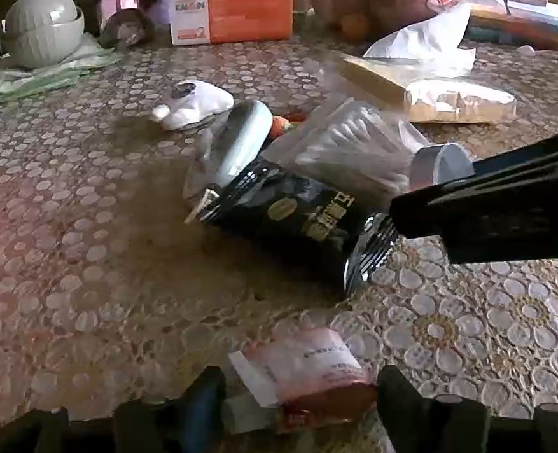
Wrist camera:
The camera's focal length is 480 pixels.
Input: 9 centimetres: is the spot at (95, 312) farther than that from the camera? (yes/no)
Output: Yes
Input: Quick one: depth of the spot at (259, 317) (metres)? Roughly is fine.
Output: 0.20 metres
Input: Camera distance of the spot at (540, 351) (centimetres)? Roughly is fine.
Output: 17 centimetres
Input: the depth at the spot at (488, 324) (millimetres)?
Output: 187 millimetres
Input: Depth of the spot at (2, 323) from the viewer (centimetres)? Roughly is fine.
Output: 19 centimetres
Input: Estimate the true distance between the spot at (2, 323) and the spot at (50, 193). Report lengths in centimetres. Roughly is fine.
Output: 11 centimetres
